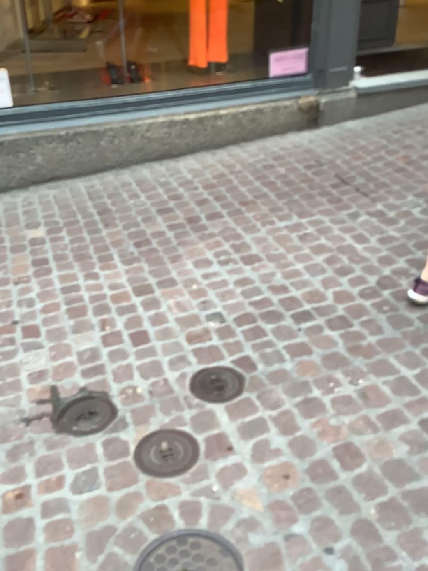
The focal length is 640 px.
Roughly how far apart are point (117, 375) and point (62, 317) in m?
0.48

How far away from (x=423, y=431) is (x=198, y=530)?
2.54ft

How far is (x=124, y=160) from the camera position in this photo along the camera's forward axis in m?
4.09

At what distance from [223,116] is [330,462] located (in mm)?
2823

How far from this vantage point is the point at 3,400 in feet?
7.63

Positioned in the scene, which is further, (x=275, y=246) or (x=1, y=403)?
(x=275, y=246)

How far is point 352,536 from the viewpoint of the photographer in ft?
5.86

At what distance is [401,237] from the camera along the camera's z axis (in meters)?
3.16

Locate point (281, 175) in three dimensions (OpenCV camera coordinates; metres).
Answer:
(0.41, -0.66, 3.88)

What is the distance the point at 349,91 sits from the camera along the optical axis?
4524 millimetres

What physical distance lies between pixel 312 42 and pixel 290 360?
8.95 ft

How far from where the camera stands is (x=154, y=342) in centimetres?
258

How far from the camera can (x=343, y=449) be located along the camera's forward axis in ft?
6.71

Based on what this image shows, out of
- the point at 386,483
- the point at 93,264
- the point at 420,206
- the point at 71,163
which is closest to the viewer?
the point at 386,483

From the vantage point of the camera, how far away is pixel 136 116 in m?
4.05

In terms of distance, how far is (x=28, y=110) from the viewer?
3889 mm

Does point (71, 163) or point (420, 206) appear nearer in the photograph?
point (420, 206)

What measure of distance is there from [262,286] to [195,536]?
128cm

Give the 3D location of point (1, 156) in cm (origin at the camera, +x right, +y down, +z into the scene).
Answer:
(-130, -78, 382)

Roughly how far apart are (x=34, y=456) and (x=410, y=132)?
3.33 meters

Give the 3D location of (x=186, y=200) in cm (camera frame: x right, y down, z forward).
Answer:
(-16, -49, 366)

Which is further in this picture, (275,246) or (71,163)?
(71,163)

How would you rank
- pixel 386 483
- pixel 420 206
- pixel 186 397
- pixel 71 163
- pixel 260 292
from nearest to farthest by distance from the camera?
pixel 386 483, pixel 186 397, pixel 260 292, pixel 420 206, pixel 71 163
